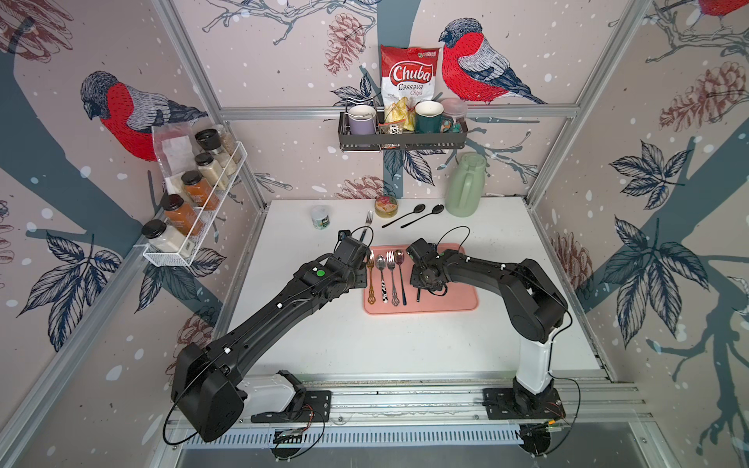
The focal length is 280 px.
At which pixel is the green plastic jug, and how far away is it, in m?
(463, 194), 1.031 m
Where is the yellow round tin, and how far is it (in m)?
(386, 206), 1.170 m
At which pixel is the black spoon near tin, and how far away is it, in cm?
(420, 207), 120.3 cm
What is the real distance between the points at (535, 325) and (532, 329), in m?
0.016
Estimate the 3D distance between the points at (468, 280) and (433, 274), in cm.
9.8
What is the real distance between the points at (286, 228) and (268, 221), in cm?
9.8
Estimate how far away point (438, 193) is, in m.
1.271
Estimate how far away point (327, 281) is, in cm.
53.0
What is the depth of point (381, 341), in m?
0.854
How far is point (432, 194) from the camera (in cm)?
126.4
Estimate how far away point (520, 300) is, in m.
0.507
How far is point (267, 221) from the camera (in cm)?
119.0
